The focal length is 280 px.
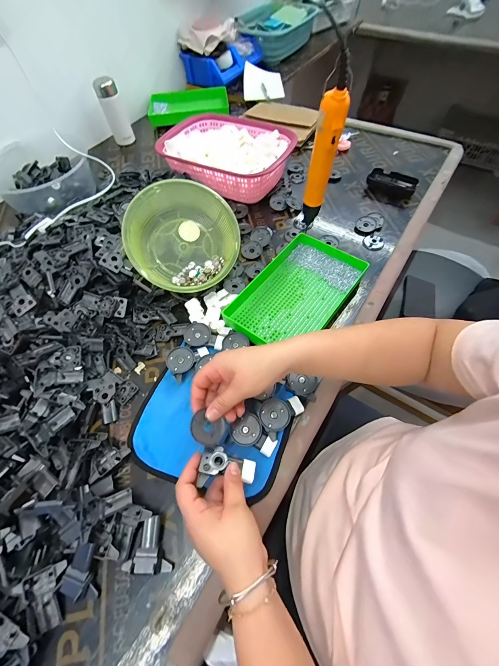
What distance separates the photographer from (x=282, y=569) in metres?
0.395

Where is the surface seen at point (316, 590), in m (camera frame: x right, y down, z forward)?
(0.072, 0.276, 0.302)

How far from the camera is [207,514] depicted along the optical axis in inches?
11.06

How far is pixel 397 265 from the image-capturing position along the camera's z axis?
554 mm

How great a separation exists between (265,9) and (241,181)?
120.5 cm

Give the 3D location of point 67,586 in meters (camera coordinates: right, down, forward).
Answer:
(-0.203, 0.283, 0.315)

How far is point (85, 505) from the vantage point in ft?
1.145

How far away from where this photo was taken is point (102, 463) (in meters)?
0.385

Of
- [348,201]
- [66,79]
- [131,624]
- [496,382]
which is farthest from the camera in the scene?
[66,79]

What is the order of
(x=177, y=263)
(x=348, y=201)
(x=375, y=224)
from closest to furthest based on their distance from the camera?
(x=177, y=263) → (x=375, y=224) → (x=348, y=201)

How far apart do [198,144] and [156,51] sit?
0.752 m

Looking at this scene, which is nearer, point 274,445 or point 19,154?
point 274,445

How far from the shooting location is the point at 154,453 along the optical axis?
0.393 m

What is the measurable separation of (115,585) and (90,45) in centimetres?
171.5

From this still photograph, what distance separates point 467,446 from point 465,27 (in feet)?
6.002

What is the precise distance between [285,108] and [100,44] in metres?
0.885

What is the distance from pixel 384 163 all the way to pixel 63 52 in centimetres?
140.5

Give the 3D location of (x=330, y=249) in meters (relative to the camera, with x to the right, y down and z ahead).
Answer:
(0.153, -0.157, 0.531)

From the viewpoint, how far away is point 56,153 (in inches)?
28.36

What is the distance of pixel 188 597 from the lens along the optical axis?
1.048ft

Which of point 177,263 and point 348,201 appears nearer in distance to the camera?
point 177,263

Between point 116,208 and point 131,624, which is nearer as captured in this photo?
point 131,624

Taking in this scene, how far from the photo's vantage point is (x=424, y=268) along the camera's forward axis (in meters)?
0.777
